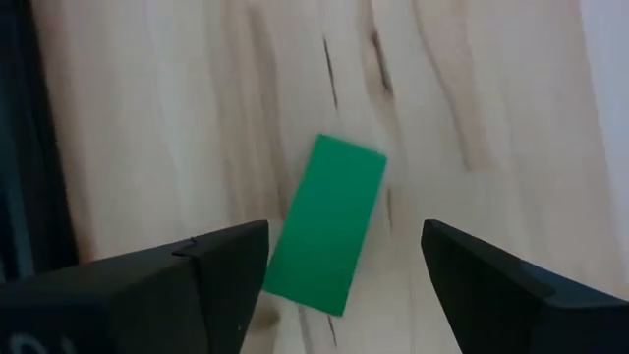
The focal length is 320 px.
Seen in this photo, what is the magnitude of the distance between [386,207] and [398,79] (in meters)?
0.051

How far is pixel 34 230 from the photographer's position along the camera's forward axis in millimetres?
127

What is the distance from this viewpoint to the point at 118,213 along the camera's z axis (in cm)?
13.4

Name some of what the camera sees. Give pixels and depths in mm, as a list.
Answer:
- green block [329,225]: 115 mm

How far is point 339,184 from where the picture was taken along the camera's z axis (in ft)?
0.386

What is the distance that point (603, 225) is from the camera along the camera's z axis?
121 mm

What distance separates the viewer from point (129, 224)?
0.440 feet

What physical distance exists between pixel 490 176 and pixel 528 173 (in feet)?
0.047

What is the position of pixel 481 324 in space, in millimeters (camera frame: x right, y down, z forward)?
(39, 34, 75)

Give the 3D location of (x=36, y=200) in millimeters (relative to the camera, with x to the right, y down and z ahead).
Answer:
(-115, 8, 128)

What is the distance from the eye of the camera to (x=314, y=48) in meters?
0.127

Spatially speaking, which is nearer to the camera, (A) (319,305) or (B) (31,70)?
(A) (319,305)

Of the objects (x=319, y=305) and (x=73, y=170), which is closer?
(x=319, y=305)

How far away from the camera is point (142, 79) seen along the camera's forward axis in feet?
0.432

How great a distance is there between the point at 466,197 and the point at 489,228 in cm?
1.5

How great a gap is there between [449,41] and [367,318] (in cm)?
11.4

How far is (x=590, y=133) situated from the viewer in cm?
12.0
